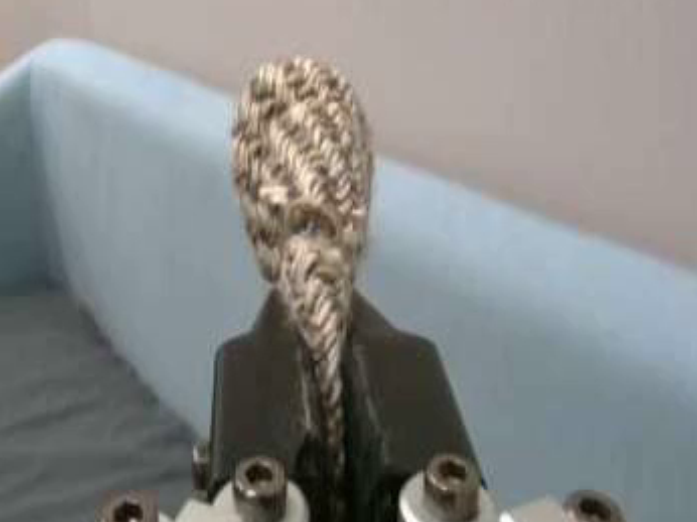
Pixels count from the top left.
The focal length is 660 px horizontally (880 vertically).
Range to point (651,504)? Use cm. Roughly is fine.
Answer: 50 centimeters
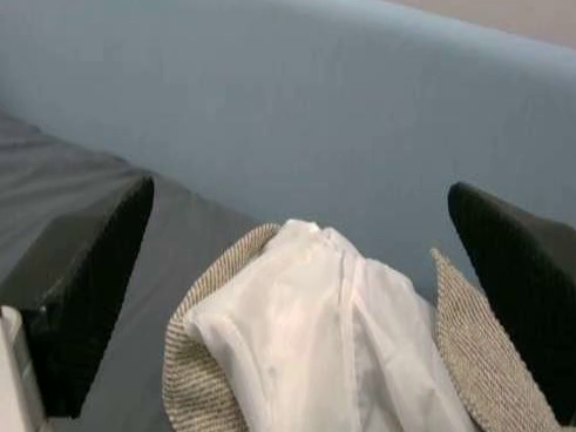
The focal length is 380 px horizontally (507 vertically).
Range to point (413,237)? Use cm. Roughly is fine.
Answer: 75 centimeters
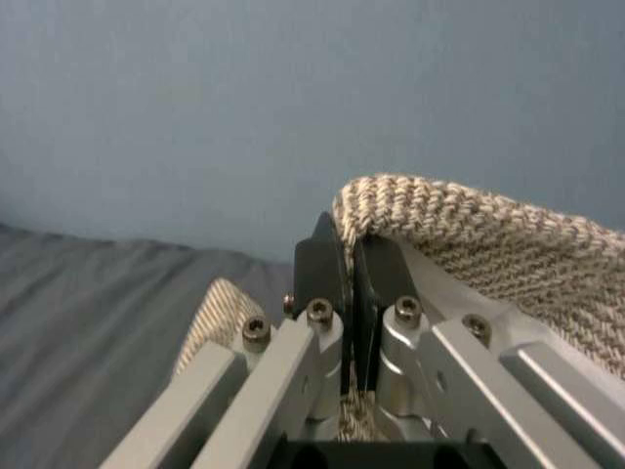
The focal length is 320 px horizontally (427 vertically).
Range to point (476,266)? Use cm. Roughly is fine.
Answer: 12 centimeters
